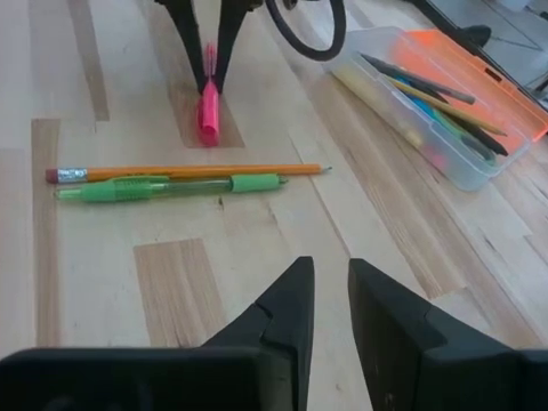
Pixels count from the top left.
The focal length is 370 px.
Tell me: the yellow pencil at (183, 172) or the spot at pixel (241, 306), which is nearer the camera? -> spot at pixel (241, 306)
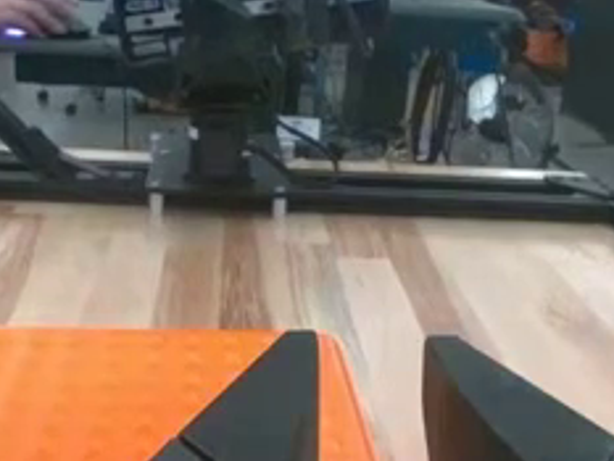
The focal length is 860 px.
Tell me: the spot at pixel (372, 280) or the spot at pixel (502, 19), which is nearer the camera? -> spot at pixel (372, 280)
